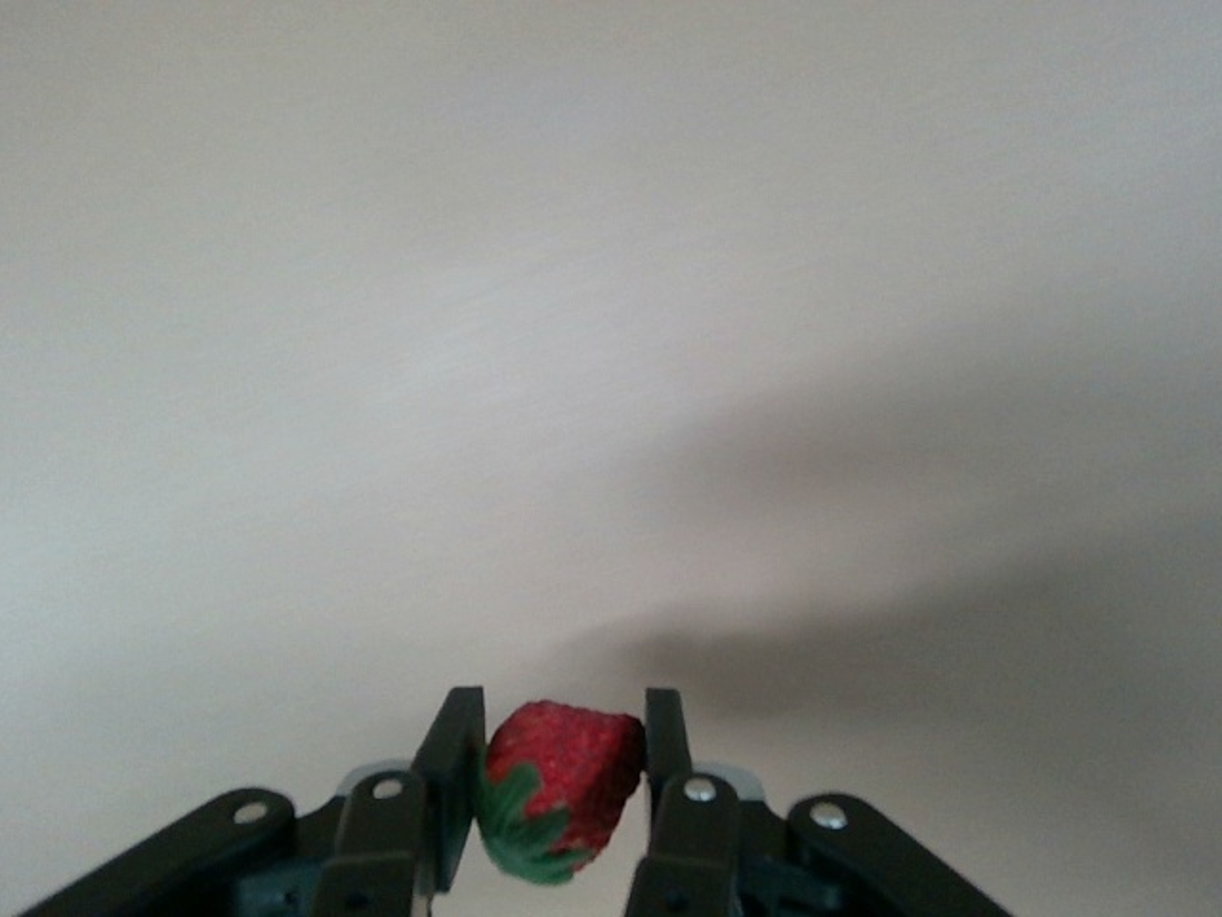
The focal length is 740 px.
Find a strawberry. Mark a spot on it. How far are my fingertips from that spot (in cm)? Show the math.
Where the fingertips would meet: at (567, 730), depth ≈ 16.4 cm
Strawberry: at (566, 772), depth ≈ 13.0 cm
Forward = object depth − fingertip depth = 13.0 − 16.4 = -3.4 cm
Right of the fingertips ≈ 0.2 cm
Down from the fingertips ≈ -0.5 cm
Straight-line distance = √(forward² + right² + down²) = √((-3.4)² + 0.2² + (-0.5)²) = 3.4 cm
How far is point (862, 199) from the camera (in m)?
0.19
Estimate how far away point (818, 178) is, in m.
0.19
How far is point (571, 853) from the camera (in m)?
0.13
